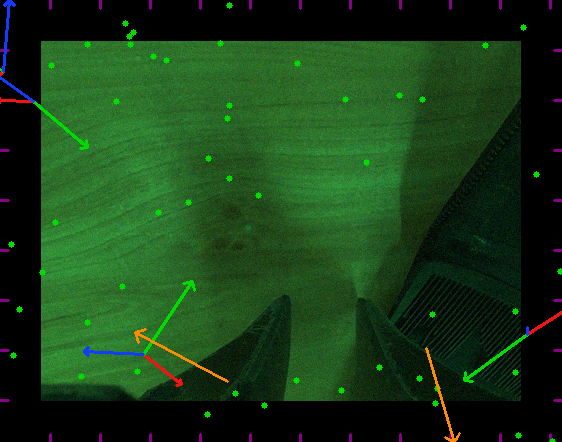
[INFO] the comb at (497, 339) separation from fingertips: 2.7in
